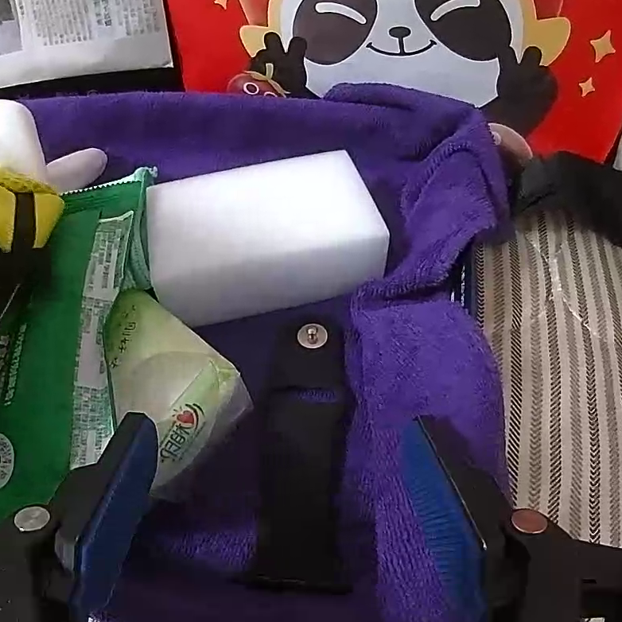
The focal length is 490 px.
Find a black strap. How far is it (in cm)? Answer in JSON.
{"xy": [298, 441], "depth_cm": 14.4}
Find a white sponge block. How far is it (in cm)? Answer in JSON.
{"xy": [262, 235], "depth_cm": 16.0}
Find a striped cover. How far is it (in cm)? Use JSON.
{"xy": [588, 473], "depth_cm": 13.3}
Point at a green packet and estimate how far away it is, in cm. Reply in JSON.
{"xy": [31, 378], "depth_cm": 12.6}
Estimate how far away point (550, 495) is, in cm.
13.1
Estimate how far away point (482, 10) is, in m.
0.16
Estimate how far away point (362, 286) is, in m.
0.17
